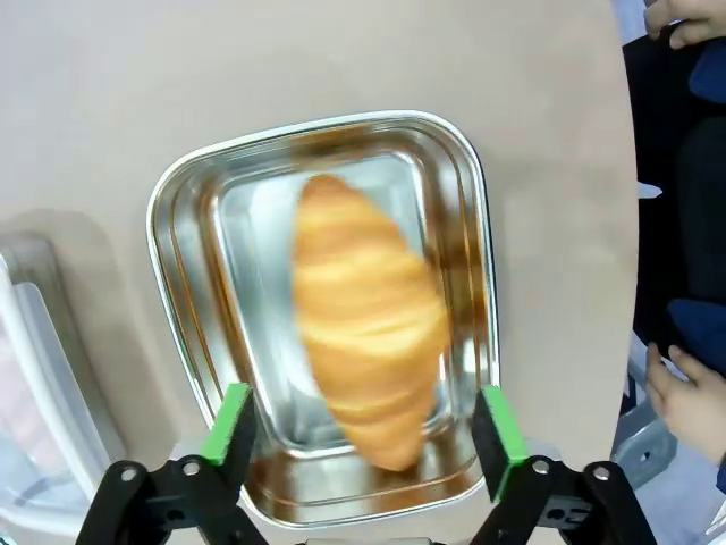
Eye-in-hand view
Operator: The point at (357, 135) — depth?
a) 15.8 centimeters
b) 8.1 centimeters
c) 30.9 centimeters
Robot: a) 15.8 centimeters
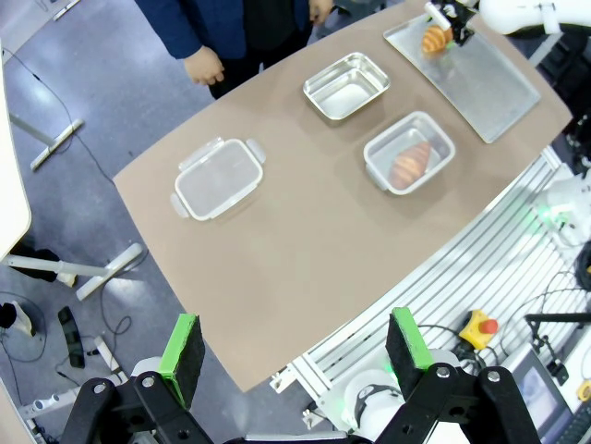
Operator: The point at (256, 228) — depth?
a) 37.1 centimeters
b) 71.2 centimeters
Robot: b) 71.2 centimeters
